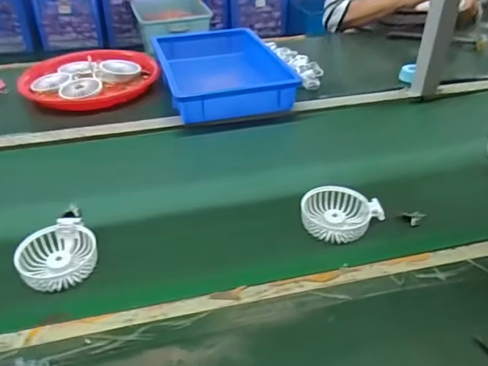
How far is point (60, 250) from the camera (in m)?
0.535
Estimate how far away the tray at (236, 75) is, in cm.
97.8
